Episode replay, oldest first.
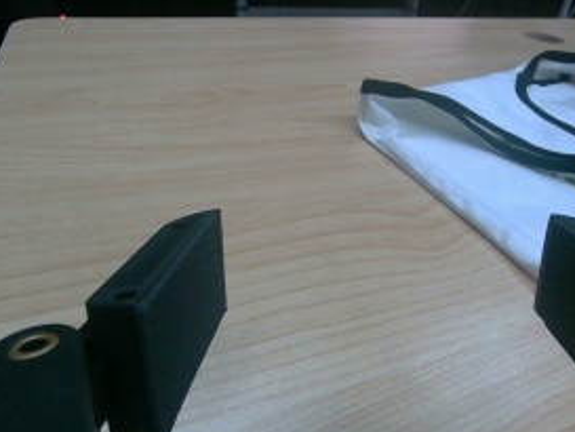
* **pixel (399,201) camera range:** 22.6 cm.
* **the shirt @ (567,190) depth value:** 23.4 cm.
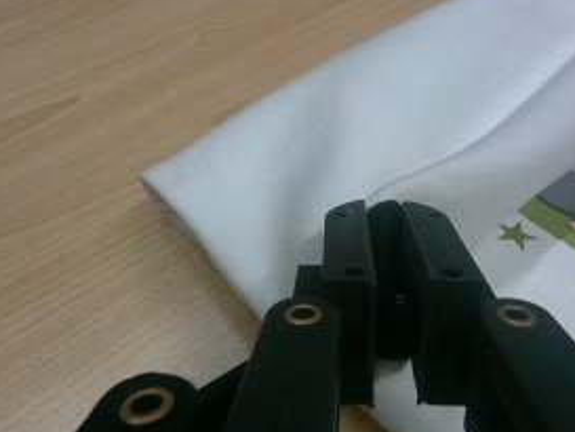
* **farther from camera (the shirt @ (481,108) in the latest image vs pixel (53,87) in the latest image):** Pixel (53,87) in the latest image.
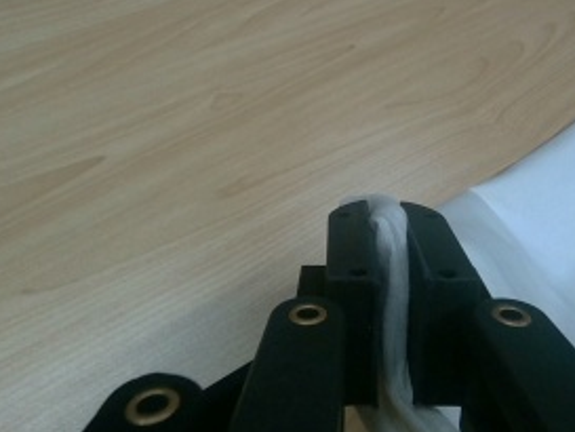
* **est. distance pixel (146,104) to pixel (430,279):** 22.9 cm.
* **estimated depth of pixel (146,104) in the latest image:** 26.4 cm.
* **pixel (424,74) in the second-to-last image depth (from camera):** 17.9 cm.
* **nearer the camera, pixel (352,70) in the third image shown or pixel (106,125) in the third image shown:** Pixel (106,125) in the third image shown.
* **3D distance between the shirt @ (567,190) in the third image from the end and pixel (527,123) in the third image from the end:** 7.7 cm.
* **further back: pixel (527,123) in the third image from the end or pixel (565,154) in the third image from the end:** Pixel (527,123) in the third image from the end.
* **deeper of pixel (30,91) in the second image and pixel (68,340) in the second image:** Pixel (30,91) in the second image.
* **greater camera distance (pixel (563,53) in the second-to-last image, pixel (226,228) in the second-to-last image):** Pixel (563,53) in the second-to-last image.
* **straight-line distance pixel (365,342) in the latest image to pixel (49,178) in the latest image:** 20.4 cm.
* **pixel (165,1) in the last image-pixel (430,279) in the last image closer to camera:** Pixel (430,279) in the last image.
